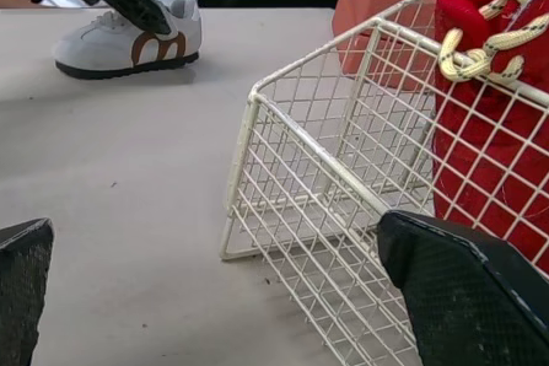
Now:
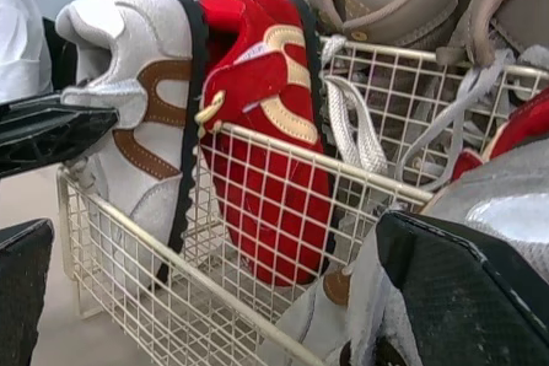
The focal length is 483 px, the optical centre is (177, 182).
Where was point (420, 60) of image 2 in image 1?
out of view
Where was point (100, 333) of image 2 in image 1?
[243, 280]
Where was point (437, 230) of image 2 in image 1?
on the gripper
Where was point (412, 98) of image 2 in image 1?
out of view
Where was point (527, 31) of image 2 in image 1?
out of view
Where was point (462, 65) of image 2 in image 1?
out of view
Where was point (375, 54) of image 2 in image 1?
out of view
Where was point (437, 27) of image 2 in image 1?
out of view
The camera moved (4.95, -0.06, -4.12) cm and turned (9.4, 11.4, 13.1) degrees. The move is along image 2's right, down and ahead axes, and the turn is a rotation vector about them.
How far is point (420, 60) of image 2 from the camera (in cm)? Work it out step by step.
Same point in image 1: out of view, so can't triangulate
Depth ≈ 22.8 cm
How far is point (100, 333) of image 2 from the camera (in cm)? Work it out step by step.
Same point in image 1: (243, 280)
Lens distortion: small
Without the rotation = (243, 280) rotated by (-9.4, -11.4, -13.1) degrees = (178, 357)
Parallax in x = 178 − 100 = 78 px
Pixels from centre = 178 − 177 = 1 px
Depth = (focal length × move right − pixels from centre × move ahead) ÷ parallax = (483 × 4.95 − 1 × (-4.12)) ÷ 78 = (2390.85 − (-4.12)) ÷ 78 = 2394.97 ÷ 78 = 30.7 cm
